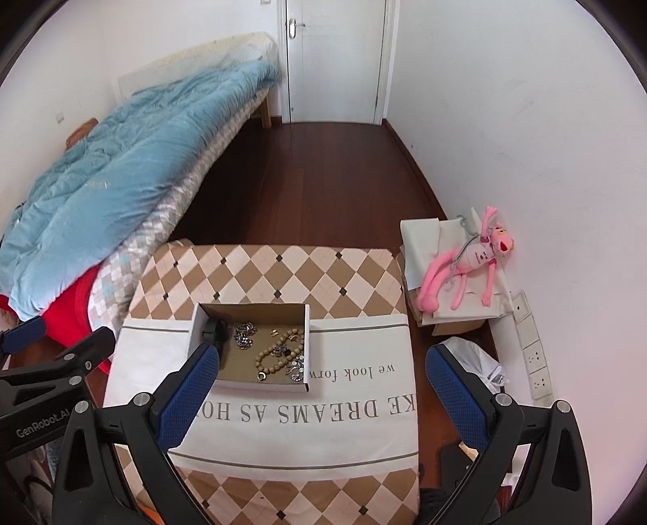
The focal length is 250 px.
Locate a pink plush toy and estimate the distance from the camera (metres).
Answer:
[469,263], 0.763 metres

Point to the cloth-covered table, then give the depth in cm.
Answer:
(356, 424), 33.1 cm

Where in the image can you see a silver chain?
[244,336]

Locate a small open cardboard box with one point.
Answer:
[303,343]

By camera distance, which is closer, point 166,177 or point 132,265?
point 132,265

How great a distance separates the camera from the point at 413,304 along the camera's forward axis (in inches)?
32.39

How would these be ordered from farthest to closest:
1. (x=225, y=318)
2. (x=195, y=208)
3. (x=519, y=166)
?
(x=195, y=208) > (x=519, y=166) > (x=225, y=318)

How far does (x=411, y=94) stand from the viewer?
1.341m

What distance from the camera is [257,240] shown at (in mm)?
1165

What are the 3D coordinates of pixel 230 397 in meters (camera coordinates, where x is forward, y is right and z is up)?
(0.350, -0.147, -0.199)

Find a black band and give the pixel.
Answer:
[214, 331]

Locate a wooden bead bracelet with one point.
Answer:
(279, 353)

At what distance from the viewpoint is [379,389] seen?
364 mm

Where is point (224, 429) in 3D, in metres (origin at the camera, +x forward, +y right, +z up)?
(0.317, -0.153, -0.245)

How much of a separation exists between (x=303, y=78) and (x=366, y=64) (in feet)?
1.903

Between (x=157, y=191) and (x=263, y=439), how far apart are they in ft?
2.163

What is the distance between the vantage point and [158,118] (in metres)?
0.946

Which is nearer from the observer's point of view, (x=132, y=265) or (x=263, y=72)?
(x=132, y=265)

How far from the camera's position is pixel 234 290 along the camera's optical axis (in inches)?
18.40

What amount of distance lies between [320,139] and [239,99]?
924 millimetres

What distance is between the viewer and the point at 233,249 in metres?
0.527

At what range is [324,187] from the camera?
1.422 metres

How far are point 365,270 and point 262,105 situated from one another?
2030mm
